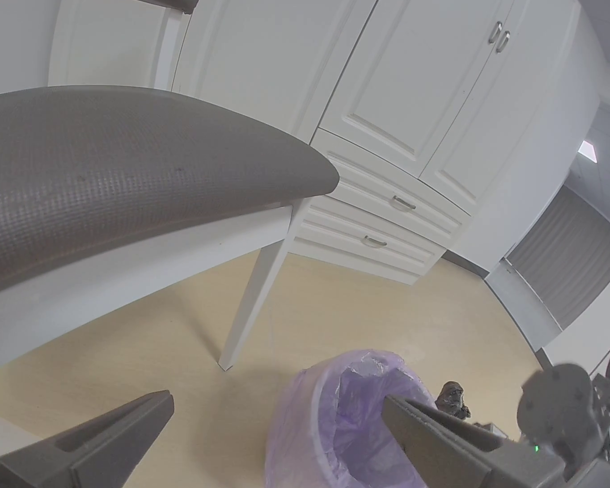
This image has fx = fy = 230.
Query: Camera distance of point (386, 324) in inches? No need to be exact. Spell it out.
Result: thirty-two inches
Query: Camera distance of point (236, 388) in inches? No need to be exact. Spell it out.
Result: sixteen inches
Query: Camera distance of point (442, 223) in inches? No need to be exact. Spell it out.
Result: thirty-six inches
Query: Camera distance of point (187, 482) in inches? No need to be exact. Spell it out.
Result: nine inches
Query: Camera distance of point (312, 127) in inches? No need to be exact. Spell it out.
Result: twenty-five inches
Query: Camera distance of point (159, 141) in inches? No need to be exact. Spell it out.
Result: four inches
